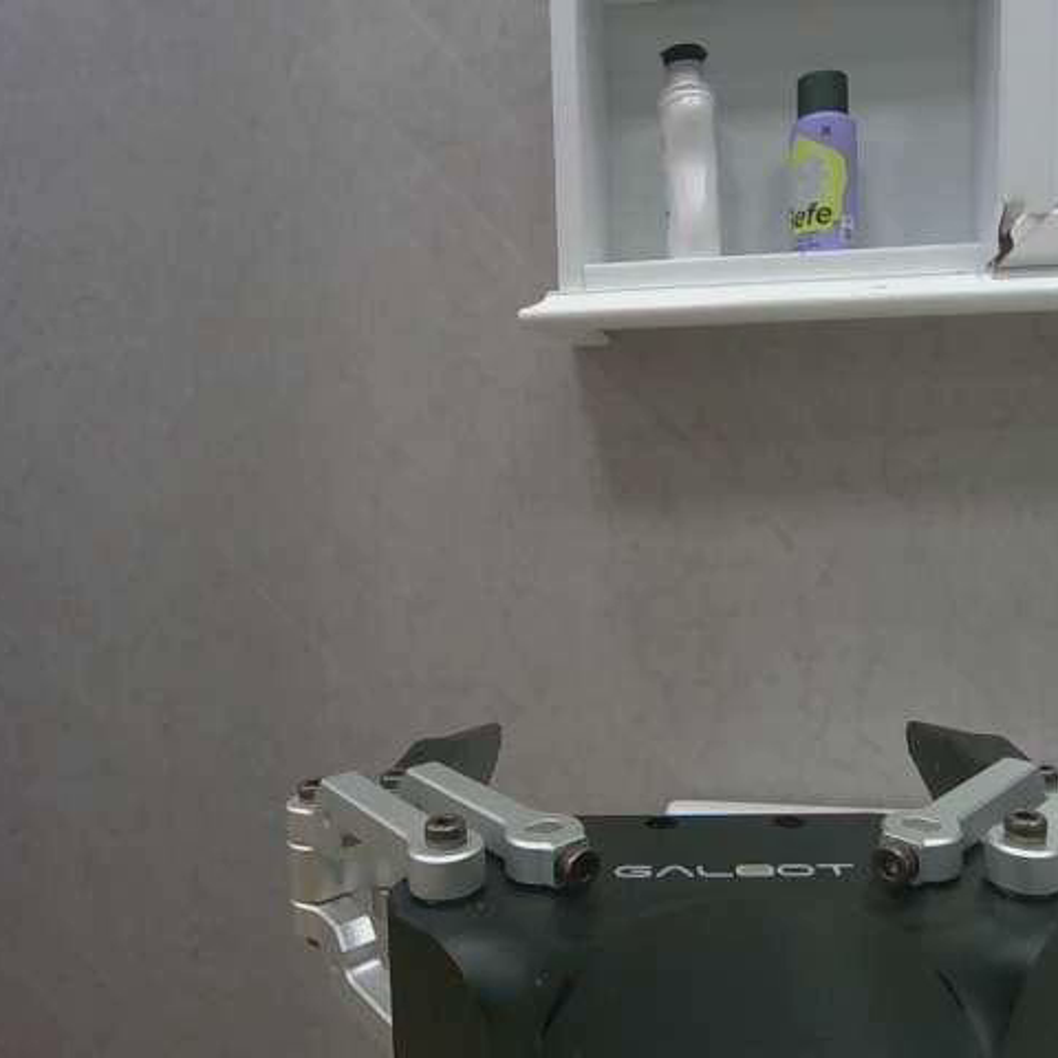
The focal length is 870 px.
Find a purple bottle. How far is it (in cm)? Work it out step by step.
Location: (825, 133)
Endpoints: (823, 71), (823, 250)
Size in the image = 250 − 71 = 179 px
Actual size ≈ 11.0 cm
Depth = focal length × actual size ÷ size in the image = 870 × 11.0 ÷ 179 = 53.5 cm
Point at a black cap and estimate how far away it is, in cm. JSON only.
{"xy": [825, 87], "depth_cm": 53.2}
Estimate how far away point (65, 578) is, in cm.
72.8
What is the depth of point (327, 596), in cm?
69.9
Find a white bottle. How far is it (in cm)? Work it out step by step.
Location: (684, 104)
Endpoints: (682, 44), (696, 253)
Size in the image = √((696 − 682)² + (253 − 44)²) = 209 px
Actual size ≈ 13.5 cm
Depth = focal length × actual size ÷ size in the image = 870 × 13.5 ÷ 209 = 56.2 cm
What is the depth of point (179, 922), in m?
0.76
